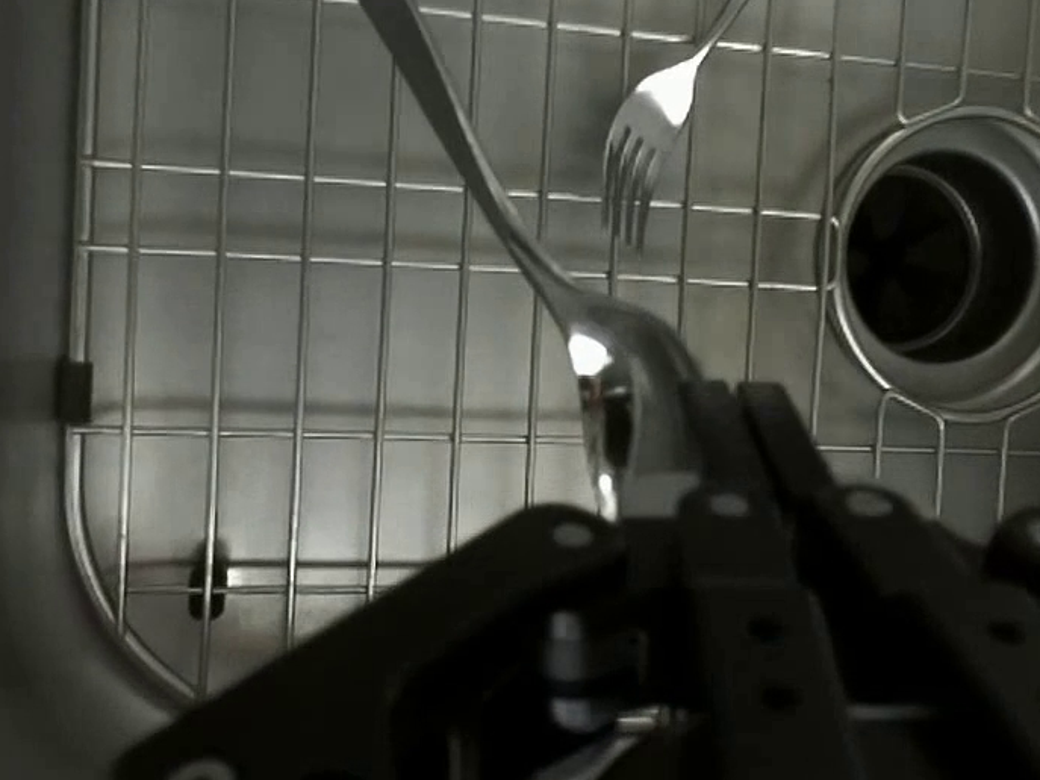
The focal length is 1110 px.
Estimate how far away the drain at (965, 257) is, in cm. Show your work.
Actual span ≈ 12.1 cm
Edges: (965, 108), (965, 420)
Span in pixels = 420 − 108 = 312 px
Depth = focal length × actual span ÷ span in pixels = 1110 × 12.1 ÷ 312 = 43.0 cm
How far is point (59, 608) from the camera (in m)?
0.356
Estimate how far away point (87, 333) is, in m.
0.361
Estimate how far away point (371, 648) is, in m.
0.100
